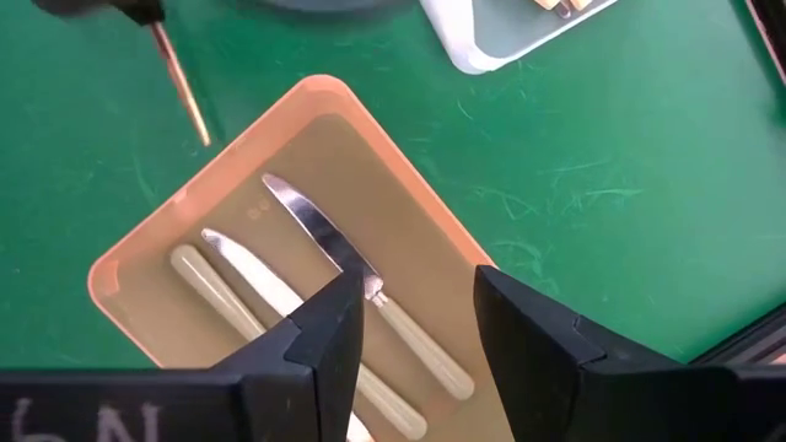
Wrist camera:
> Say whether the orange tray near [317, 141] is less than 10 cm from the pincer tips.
No
